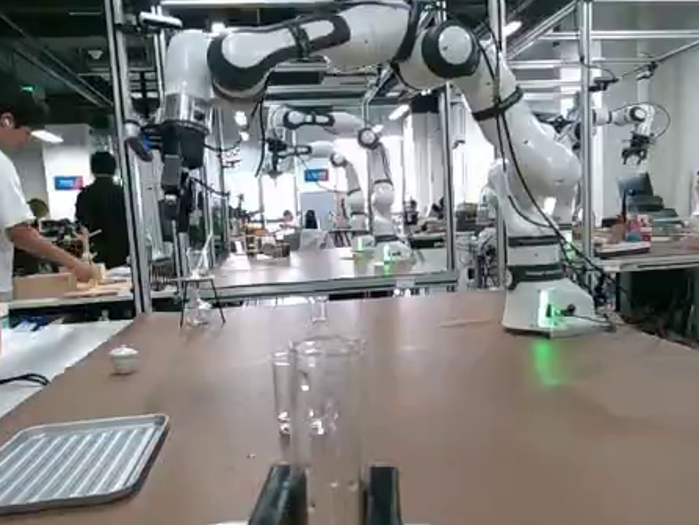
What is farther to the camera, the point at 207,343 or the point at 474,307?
the point at 474,307

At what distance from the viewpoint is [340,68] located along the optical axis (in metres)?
1.102

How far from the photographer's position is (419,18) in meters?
1.061

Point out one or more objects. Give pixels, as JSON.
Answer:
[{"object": "thin clear test tube", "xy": [329, 414]}]

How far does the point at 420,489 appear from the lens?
594 millimetres

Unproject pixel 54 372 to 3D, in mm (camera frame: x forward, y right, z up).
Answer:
(1227, -595, -222)

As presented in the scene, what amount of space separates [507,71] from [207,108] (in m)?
0.557

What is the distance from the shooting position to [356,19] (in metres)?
1.045

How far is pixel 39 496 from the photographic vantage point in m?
0.626

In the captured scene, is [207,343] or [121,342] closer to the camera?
[207,343]

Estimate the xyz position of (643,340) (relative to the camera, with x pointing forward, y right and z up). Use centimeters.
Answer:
(115.8, 57.3, -15.3)

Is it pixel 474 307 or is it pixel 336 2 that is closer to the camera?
pixel 336 2

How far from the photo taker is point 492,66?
1.124m

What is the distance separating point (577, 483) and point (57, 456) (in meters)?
0.600

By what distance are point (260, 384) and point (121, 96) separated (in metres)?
1.263

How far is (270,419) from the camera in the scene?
84.1 cm

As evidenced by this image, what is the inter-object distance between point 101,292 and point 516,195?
196.7cm

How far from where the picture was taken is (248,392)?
97.2 centimetres
